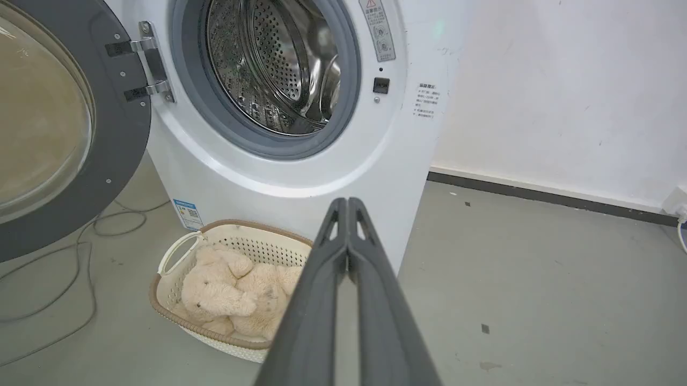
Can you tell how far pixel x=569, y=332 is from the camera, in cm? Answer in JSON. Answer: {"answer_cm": 59.0}
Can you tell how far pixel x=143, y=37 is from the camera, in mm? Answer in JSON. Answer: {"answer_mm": 441}
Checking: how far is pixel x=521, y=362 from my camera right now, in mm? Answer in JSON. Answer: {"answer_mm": 540}
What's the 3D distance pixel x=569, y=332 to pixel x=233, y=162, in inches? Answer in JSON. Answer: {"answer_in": 33.9}
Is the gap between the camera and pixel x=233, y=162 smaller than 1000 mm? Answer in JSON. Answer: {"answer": true}
